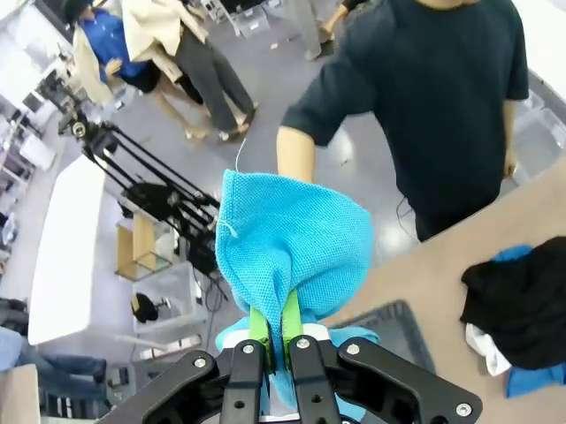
Compute the depth of the spot at (x=469, y=271) in camera coordinates.
(A) 1.13 meters (B) 0.62 meters
B
If I drew a straight line from the spot at (x=65, y=313) to the spot at (x=142, y=379), how long would it be?
(A) 1.24 meters (B) 0.59 meters
B
Compute the norm of the vector from the spot at (x=187, y=69) to the spot at (x=469, y=271).
(A) 16.86 meters (B) 4.08 meters (C) 8.29 meters (D) 2.01 meters
D
between the spot at (x=139, y=314) and the spot at (x=207, y=18) which is further from camera
(A) the spot at (x=139, y=314) (B) the spot at (x=207, y=18)
B
Of the spot at (x=142, y=379) and the spot at (x=187, y=69), which lies nearer to the camera?
(A) the spot at (x=187, y=69) (B) the spot at (x=142, y=379)
B
